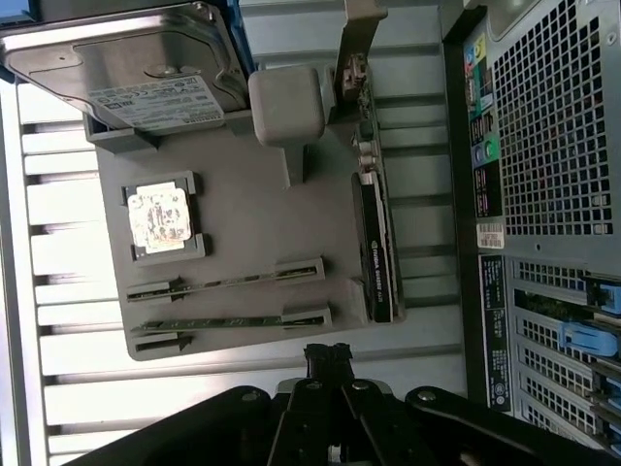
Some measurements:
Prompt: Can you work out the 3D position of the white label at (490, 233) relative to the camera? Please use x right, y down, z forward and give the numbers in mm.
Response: (126, -3, 264)

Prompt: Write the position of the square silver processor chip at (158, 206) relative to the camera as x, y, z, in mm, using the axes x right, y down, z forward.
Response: (-110, -23, 278)

